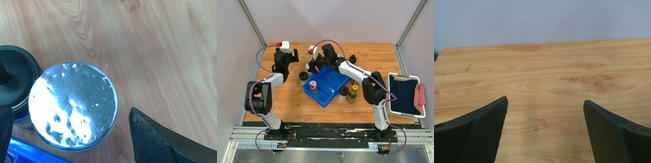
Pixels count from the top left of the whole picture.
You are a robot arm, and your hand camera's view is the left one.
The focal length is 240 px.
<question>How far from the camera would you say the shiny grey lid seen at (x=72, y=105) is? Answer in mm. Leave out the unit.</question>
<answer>146</answer>
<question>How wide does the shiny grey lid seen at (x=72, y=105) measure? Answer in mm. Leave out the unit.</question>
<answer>55</answer>
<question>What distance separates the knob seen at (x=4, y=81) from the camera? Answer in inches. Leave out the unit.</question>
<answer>7.2</answer>
